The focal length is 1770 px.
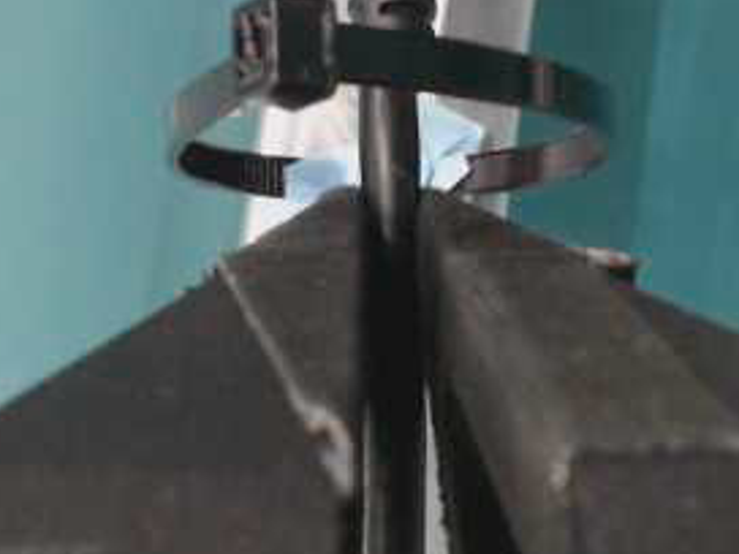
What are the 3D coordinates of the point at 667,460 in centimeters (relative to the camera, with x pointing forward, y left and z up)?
(9.3, -1.5, -1.0)

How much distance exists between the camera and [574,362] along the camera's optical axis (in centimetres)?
10.8

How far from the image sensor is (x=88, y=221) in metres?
0.23

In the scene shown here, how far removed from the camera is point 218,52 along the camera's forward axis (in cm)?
23.1

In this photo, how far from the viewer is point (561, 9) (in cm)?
23.7

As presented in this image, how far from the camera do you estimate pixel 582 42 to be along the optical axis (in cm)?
23.6

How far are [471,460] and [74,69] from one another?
12.6 centimetres

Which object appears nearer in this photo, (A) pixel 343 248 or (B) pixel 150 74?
(A) pixel 343 248

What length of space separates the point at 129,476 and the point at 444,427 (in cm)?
3.9

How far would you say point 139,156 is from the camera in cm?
22.8

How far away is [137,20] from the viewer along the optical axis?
23.1cm

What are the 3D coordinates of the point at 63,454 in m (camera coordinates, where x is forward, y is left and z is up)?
(0.091, 0.016, -0.009)

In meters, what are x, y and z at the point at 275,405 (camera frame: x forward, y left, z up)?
(0.100, 0.005, -0.007)

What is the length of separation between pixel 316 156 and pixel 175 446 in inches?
4.01

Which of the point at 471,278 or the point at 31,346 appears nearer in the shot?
the point at 471,278

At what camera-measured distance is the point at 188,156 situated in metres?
0.17

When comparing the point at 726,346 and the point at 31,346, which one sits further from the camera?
the point at 31,346

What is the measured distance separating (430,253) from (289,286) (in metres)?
0.02

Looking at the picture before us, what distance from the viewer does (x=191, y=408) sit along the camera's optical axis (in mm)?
99
